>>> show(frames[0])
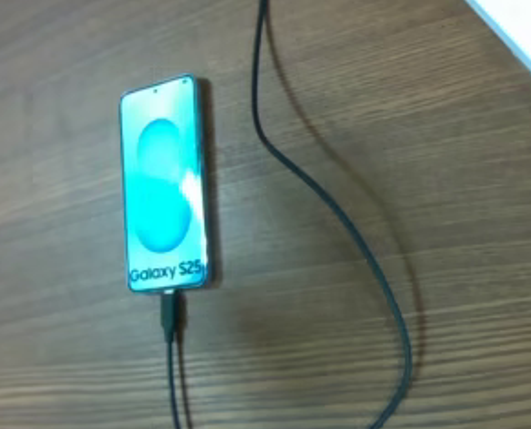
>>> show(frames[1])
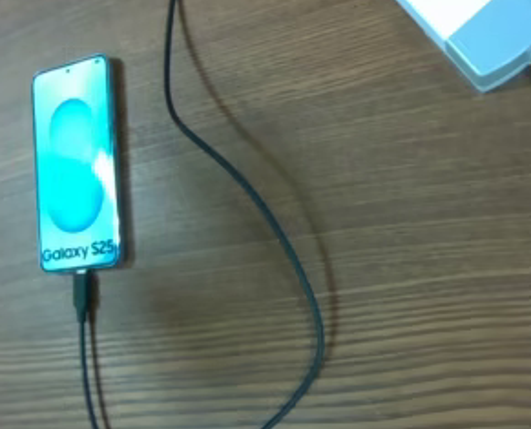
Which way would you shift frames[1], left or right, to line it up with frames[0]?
right
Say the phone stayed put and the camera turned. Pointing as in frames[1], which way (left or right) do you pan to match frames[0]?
left
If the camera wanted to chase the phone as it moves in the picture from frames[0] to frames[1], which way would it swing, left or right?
left
